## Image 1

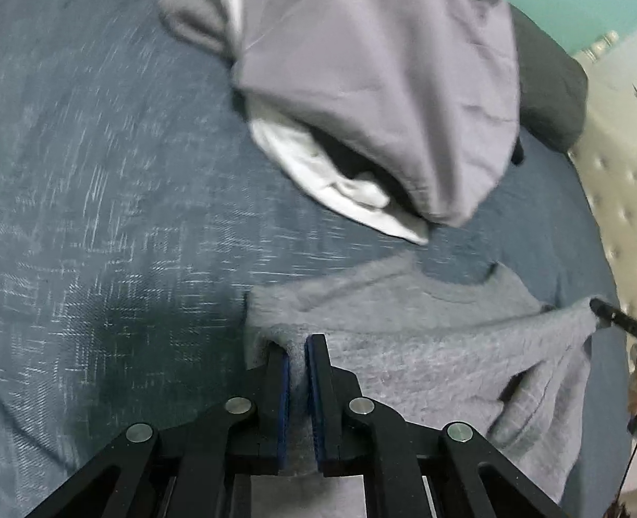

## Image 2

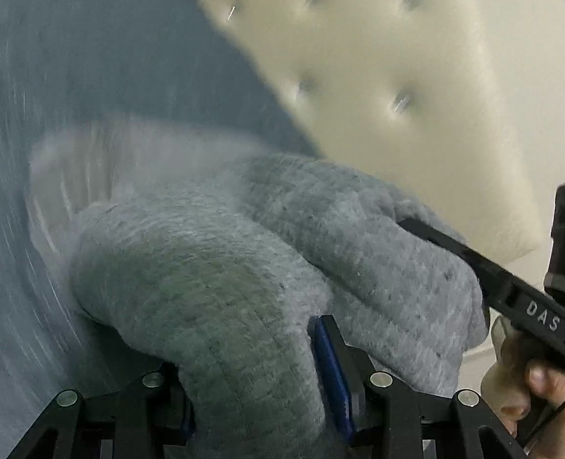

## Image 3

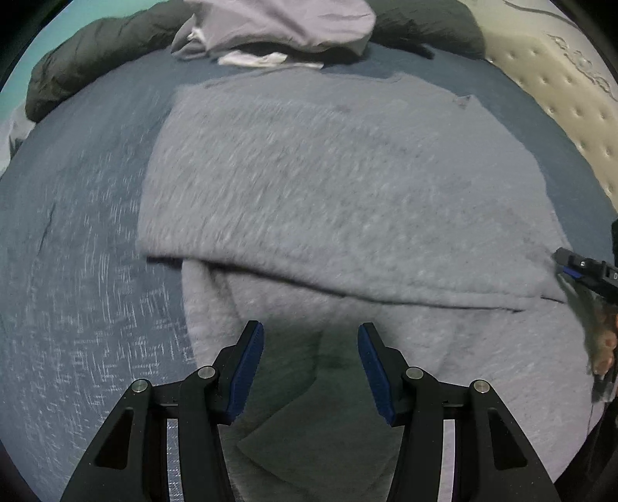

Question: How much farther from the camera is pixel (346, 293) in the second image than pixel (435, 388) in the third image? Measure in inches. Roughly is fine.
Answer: 3 inches

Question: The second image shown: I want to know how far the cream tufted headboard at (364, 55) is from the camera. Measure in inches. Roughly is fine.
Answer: 13 inches

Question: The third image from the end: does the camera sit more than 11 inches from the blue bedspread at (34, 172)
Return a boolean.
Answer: False

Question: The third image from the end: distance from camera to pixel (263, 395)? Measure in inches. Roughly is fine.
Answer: 3 inches

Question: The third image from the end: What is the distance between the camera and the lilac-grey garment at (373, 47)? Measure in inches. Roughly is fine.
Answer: 7 inches

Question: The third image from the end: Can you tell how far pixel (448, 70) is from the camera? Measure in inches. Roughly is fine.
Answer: 7 inches

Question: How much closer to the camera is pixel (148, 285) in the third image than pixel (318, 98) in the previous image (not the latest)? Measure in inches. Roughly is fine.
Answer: 10 inches

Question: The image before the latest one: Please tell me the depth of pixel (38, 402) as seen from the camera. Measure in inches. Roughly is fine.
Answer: 4 inches

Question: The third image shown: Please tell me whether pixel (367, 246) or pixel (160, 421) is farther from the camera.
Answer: Pixel (367, 246)

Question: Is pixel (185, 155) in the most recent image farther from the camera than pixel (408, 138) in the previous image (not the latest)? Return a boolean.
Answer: False

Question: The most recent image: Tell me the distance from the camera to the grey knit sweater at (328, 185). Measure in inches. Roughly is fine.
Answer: 6 inches

